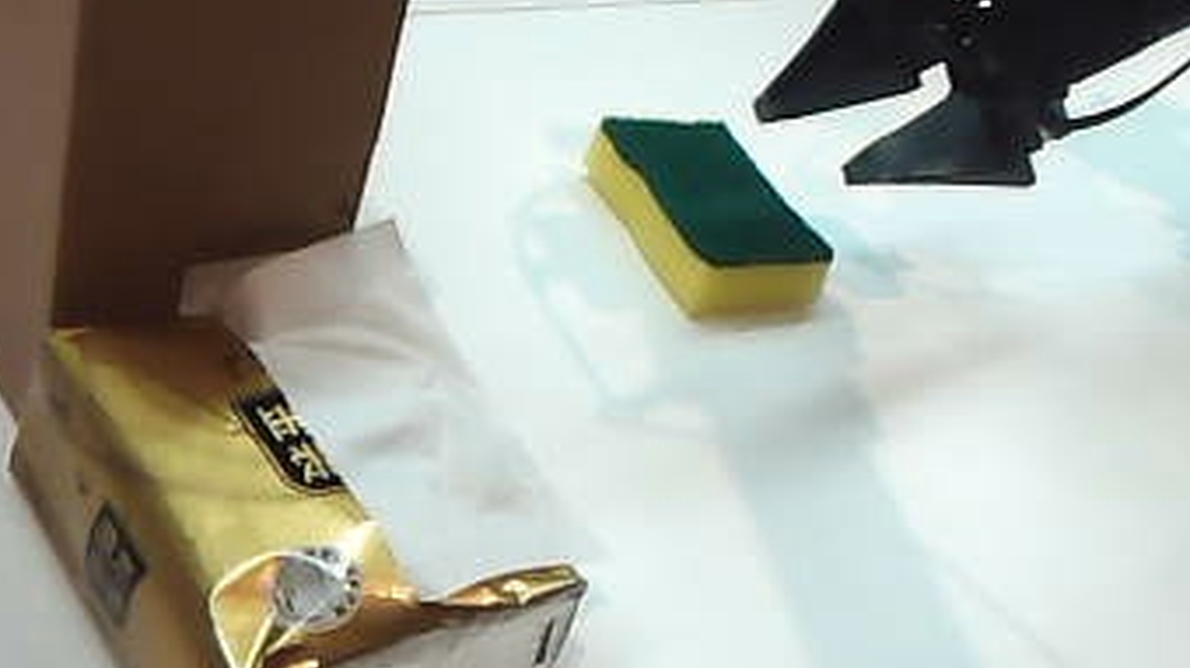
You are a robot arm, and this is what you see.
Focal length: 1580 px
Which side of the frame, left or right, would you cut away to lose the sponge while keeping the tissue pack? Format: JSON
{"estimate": "right"}
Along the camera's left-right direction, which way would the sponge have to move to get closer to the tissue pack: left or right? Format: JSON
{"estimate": "left"}
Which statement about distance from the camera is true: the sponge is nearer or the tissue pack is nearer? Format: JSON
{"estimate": "the tissue pack is nearer"}
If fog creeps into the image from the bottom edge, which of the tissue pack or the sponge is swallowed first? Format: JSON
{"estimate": "the tissue pack"}
